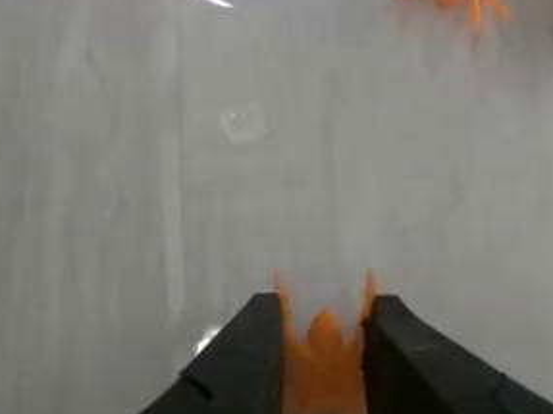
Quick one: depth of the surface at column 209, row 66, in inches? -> 5.1
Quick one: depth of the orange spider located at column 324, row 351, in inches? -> 4.3
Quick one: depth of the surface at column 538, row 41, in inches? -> 5.2
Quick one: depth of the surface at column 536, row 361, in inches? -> 4.3
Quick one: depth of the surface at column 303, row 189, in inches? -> 4.8
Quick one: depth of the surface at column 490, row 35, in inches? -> 5.2
